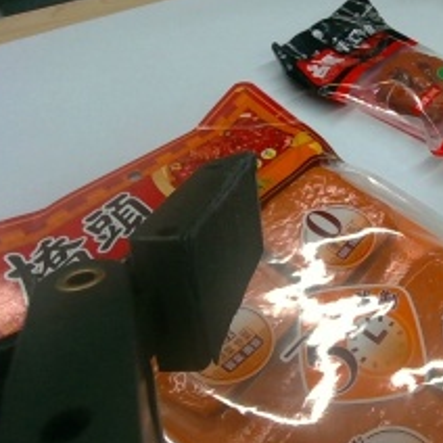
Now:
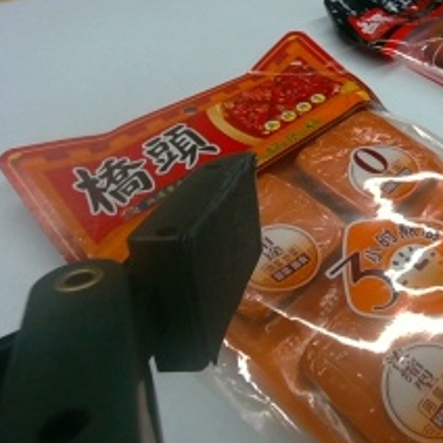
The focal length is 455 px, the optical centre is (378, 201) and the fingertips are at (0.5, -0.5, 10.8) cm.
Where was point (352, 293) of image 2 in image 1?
[308, 376]
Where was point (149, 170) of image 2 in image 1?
[90, 249]
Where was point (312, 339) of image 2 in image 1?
[267, 434]
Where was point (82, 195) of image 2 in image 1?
[15, 285]
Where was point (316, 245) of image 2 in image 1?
[270, 325]
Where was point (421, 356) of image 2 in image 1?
out of view
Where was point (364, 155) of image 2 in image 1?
[317, 218]
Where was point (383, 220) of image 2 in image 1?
[338, 290]
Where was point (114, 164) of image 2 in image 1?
[51, 245]
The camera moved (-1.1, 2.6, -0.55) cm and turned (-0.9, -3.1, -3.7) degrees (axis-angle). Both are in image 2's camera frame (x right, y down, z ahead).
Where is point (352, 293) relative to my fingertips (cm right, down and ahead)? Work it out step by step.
In image 1: (308, 376)
Lens distortion: small
With the camera's turn undone = (308, 376) rotated by (0.9, 3.1, 3.7) degrees = (323, 363)
Shift in y = 363 − 293 = 70 px
Pixels from centre = 363 − 201 = 162 px
Depth = (focal length × move down − pixels from centre × move ahead) / shift = (455 × 2.6 − 162 × (-0.55)) / 70 = (1183 − (-89.1)) / 70 = 1272.1 / 70 = 18.2 cm
Right of the camera = (x − centre x) × depth / focal length = (352 − 378) × 18.2 / 455 = -1.0 cm
Down from the camera = (y − centre y) × depth / focal length = (293 − 201) × 18.2 / 455 = 3.7 cm
From the fingertips = (right, down, depth) − fingertips = (-1.0, 3.7, 18.2) − (0.5, -0.5, 10.8) = (-1.5, 4.2, 7.4) cm
Is that point where the fingertips would close? no
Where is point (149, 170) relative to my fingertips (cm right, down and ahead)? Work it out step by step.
In image 1: (90, 249)
Lens distortion: small
With the camera's turn undone = (90, 249) rotated by (0.9, 3.1, 3.7) degrees = (122, 223)
Shift in y = 223 − 170 = 53 px
Pixels from centre = 223 − 201 = 22 px
Depth = (focal length × move down − pixels from centre × move ahead) / shift = (455 × 2.6 − 22 × (-0.55)) / 53 = (1183 − (-12.1)) / 53 = 1195.1 / 53 = 22.5 cm
Right of the camera = (x − centre x) × depth / focal length = (149 − 378) × 22.5 / 455 = -11.3 cm
Down from the camera = (y − centre y) × depth / focal length = (170 − 201) × 22.5 / 455 = -1.5 cm
From the fingertips = (right, down, depth) − fingertips = (-11.3, -1.5, 22.5) − (0.5, -0.5, 10.8) = (-11.8, -1.0, 11.7) cm
Is that point where the fingertips would close? no
